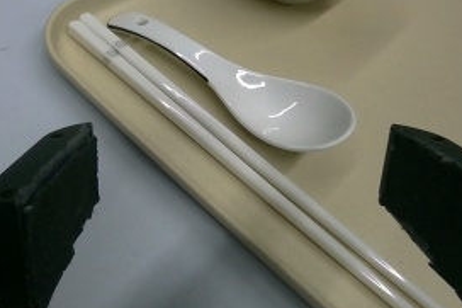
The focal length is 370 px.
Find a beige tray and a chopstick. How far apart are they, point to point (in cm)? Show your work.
Beige tray: pixel (439, 46), depth ~ 24.7 cm
Chopstick: pixel (90, 33), depth ~ 19.4 cm
Offset across the image ~ 21.8 cm
Depth offset = 24.7 - 19.4 = 5.3 cm
Distance = sqrt(offset across the image**2 + depth offset**2) = sqrt(21.8**2 + 5.3**2) = 22.4 cm
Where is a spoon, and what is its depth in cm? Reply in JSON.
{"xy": [292, 114], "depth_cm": 17.8}
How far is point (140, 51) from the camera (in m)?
0.199
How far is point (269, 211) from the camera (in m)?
0.158
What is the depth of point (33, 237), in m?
0.064
